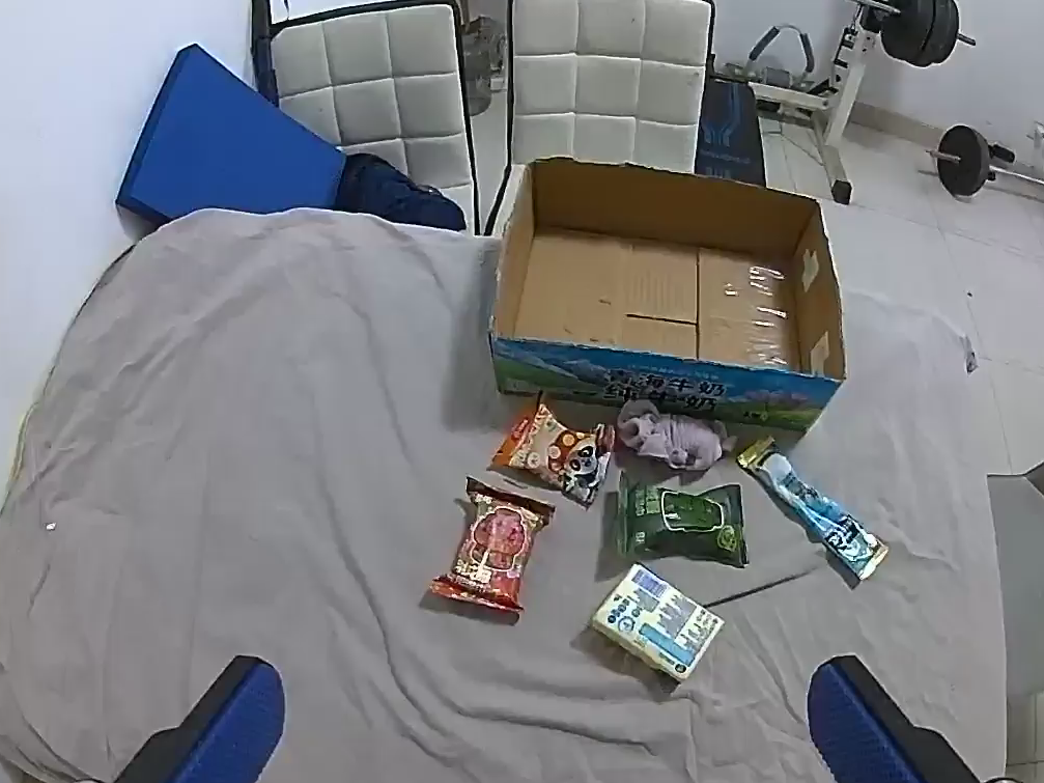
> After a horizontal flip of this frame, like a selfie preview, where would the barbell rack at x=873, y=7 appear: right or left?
left
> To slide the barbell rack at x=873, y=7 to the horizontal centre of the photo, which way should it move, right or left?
left
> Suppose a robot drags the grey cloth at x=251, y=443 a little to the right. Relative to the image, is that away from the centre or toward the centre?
toward the centre
